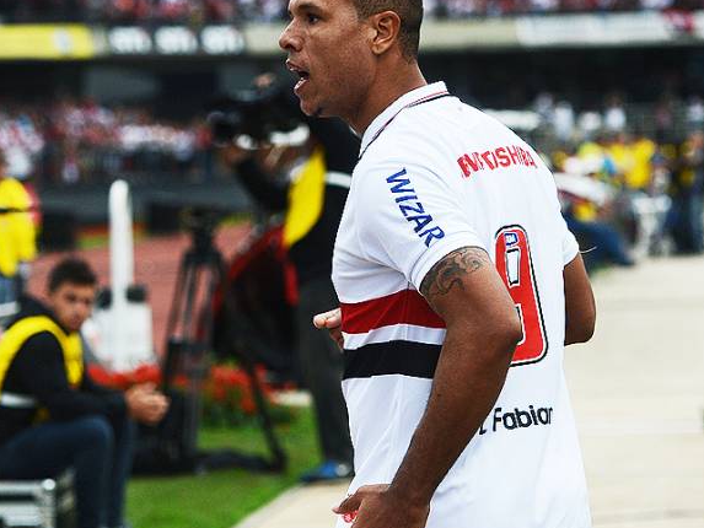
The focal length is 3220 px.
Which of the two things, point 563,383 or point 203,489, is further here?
point 203,489

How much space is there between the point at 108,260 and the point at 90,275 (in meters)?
44.3

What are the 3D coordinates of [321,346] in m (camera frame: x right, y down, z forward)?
(-0.17, 0.45, 17.64)

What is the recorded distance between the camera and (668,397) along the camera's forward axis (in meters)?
23.4

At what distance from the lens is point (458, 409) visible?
539 cm

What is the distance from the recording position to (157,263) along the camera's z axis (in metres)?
57.0

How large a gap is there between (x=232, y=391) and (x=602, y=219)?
2788 centimetres

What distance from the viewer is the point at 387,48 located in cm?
588

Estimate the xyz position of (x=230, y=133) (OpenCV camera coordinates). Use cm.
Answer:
(-67, -72, 1783)

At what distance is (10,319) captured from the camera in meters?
15.0

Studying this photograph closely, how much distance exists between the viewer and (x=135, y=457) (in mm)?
19056

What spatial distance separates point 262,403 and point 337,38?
13014mm

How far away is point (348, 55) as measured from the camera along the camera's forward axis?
587 centimetres

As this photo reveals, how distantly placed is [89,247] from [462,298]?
61.3 m

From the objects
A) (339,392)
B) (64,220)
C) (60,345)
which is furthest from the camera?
(64,220)

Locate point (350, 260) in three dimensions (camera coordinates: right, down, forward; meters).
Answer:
(0.00, -0.01, 5.77)

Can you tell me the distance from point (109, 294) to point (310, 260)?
7.25m

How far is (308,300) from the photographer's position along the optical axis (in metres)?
17.6

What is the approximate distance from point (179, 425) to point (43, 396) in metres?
4.88

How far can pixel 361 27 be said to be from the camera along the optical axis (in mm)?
5843

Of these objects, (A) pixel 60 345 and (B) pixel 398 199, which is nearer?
(B) pixel 398 199

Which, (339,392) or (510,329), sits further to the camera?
(339,392)

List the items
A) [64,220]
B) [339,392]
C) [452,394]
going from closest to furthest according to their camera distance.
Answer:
[452,394] < [339,392] < [64,220]
